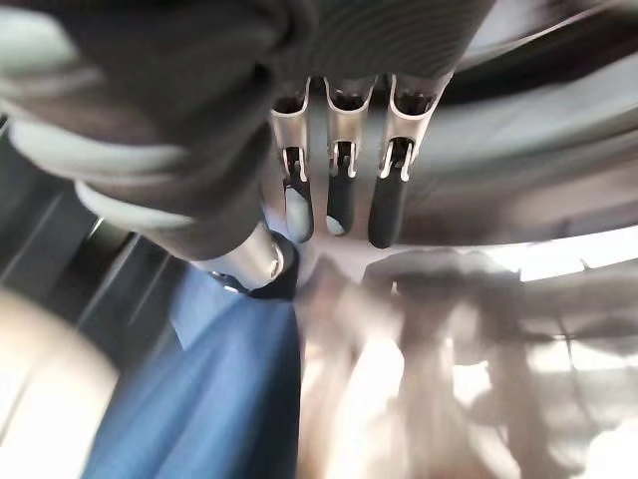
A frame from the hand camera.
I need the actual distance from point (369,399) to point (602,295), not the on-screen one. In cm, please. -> 12.6
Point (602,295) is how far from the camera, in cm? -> 15.4
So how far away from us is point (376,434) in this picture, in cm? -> 15.7
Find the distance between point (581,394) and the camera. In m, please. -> 0.149
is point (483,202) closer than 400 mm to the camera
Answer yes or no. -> yes
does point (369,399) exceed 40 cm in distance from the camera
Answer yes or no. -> no
